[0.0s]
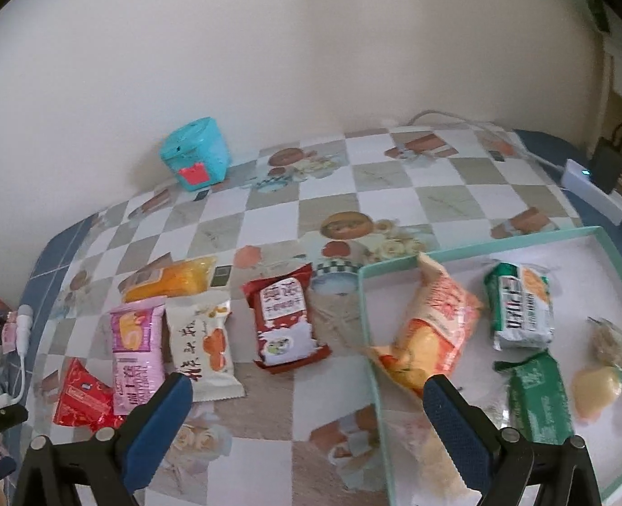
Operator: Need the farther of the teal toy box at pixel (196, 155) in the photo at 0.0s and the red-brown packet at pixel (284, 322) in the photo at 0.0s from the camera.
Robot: The teal toy box
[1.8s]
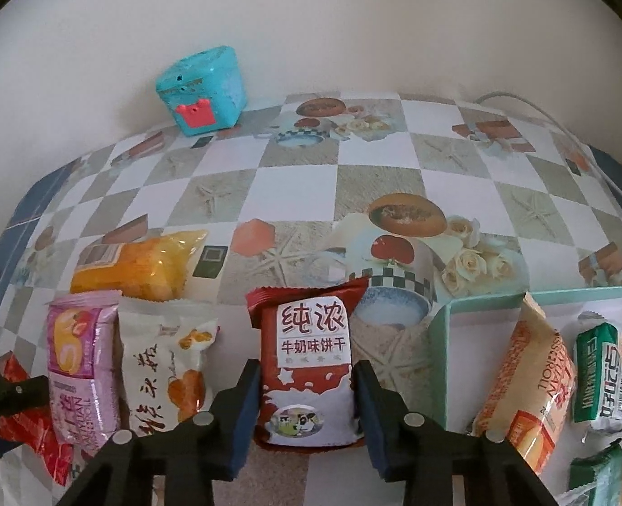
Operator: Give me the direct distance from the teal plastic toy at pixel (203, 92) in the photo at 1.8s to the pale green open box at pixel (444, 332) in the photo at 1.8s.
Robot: 11.3 inches
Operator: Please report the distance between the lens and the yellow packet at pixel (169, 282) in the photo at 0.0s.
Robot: 8.8 inches
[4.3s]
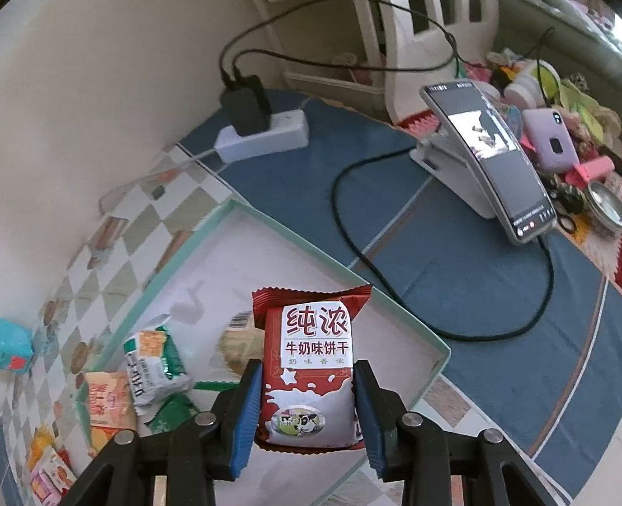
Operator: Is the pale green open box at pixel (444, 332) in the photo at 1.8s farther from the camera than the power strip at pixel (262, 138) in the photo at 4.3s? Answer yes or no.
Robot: No
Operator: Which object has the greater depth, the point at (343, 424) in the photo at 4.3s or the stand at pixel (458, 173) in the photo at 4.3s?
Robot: The stand at pixel (458, 173) in the photo at 4.3s
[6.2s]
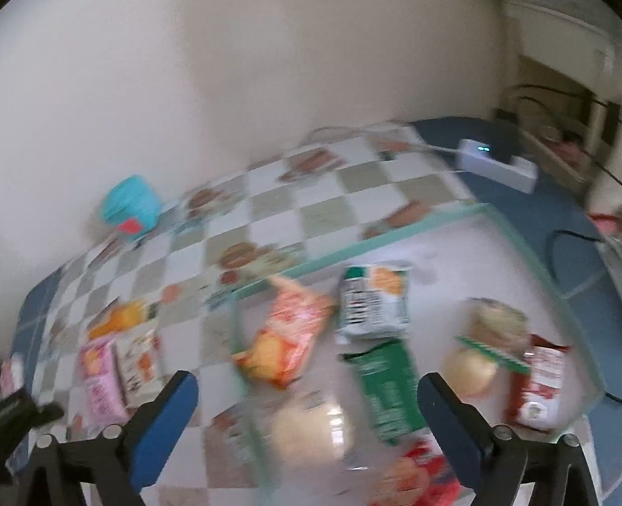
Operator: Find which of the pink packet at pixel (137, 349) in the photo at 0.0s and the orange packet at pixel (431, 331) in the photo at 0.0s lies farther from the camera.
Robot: The pink packet
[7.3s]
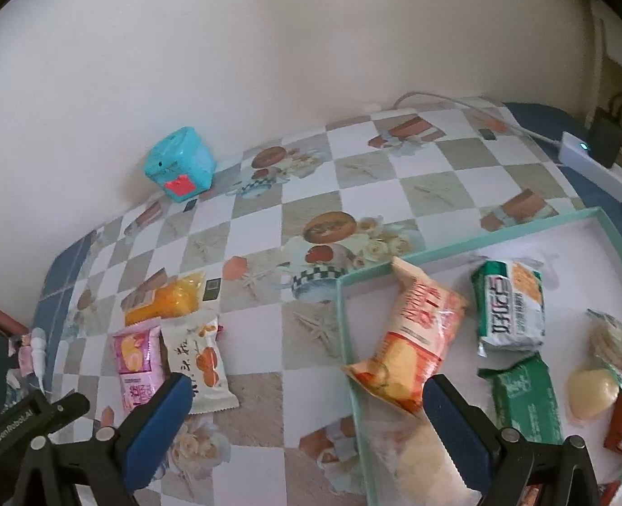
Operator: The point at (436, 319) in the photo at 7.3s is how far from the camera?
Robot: 6.2 inches
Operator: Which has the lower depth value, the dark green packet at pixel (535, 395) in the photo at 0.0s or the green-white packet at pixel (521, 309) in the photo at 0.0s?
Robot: The dark green packet
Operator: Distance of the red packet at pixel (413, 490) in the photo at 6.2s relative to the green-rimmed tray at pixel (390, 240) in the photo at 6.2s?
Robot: 8.5 inches
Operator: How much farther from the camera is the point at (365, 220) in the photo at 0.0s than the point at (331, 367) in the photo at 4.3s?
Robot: 6.8 inches
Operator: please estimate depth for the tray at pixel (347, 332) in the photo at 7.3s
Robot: 7.5 inches
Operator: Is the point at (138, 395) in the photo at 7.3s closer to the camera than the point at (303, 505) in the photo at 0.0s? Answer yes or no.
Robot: No
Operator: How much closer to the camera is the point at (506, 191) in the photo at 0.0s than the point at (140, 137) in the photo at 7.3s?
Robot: 4.0 inches
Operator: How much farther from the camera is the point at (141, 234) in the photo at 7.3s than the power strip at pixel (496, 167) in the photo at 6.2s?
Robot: 3.4 inches
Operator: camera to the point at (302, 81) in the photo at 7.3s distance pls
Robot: 13.3 inches
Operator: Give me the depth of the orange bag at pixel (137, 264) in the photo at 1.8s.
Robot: 5.2 inches
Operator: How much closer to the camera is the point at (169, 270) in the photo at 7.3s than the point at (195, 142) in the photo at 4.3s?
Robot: 3.5 inches
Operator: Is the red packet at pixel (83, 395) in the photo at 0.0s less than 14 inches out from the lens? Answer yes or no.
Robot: Yes
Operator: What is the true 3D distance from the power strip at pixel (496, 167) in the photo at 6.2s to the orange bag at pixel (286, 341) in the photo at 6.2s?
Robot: 13.6 inches
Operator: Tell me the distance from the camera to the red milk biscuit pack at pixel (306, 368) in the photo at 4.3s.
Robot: 4.1 inches
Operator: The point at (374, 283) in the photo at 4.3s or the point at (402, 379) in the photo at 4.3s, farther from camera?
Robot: The point at (374, 283) in the photo at 4.3s
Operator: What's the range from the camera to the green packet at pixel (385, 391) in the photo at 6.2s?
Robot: 6.8 inches
